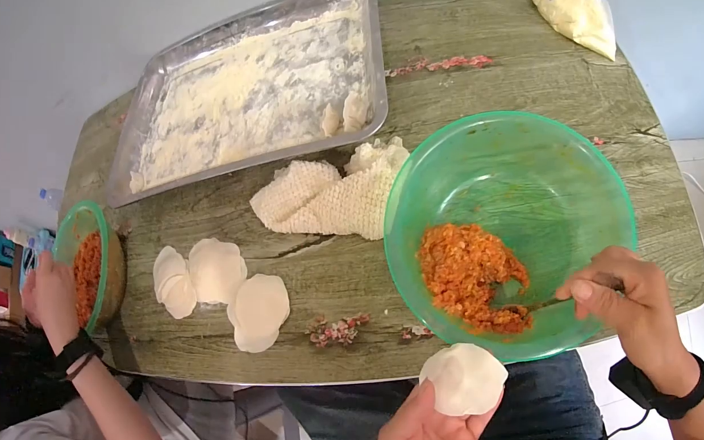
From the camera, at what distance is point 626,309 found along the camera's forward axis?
179 millimetres

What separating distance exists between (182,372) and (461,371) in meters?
0.36

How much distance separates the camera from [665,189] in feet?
1.00

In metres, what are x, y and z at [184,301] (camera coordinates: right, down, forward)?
(-0.232, 0.107, 0.429)

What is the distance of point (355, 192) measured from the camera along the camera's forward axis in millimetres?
359

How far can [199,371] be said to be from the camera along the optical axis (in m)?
0.39

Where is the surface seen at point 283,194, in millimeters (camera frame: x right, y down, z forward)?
(-79, -29, 399)

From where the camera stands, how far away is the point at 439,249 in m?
0.33

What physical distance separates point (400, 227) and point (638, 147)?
1.102 feet

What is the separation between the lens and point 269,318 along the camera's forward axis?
1.261 ft

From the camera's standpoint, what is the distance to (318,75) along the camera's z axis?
491 millimetres

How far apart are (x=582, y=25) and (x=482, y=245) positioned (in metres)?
0.39

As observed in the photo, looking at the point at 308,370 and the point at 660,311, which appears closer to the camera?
the point at 660,311

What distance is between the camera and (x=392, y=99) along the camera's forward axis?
0.45 meters

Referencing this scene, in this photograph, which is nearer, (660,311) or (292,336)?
(660,311)

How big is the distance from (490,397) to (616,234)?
0.637 ft

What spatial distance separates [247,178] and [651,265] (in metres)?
0.47

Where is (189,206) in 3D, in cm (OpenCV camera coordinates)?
(-24.4, -2.0, 48.0)

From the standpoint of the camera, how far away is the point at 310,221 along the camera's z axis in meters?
0.39

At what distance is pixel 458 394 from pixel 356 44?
48.5 cm
